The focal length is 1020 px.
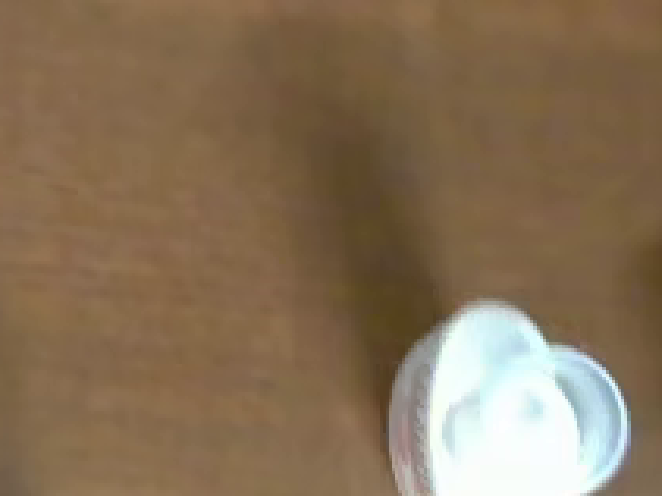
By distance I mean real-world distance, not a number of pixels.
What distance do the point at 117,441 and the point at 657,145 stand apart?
0.209 m

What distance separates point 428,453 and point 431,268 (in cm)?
11.3

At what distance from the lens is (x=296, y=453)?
0.333 m

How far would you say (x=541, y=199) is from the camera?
0.354m

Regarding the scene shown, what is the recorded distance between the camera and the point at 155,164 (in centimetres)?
35.0

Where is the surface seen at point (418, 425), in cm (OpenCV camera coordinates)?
(2.3, 4.7, 26.8)

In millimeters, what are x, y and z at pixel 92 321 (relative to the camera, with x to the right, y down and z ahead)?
(-80, 25, 338)

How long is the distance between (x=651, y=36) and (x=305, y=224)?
0.138 metres

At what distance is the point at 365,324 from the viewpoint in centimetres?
34.3

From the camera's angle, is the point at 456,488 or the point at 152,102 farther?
the point at 152,102

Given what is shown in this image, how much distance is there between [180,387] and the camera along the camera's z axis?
13.20 inches

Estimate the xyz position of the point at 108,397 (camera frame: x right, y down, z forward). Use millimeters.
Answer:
(-74, 50, 334)

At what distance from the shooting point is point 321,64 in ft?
1.179

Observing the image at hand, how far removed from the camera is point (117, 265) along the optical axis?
0.342m

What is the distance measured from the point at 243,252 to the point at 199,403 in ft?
0.173

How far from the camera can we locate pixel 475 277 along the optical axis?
348 millimetres

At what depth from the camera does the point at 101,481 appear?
12.92 inches

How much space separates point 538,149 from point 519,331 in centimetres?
12.5

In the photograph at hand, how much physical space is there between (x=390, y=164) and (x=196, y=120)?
69 millimetres

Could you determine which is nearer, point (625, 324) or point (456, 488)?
point (456, 488)
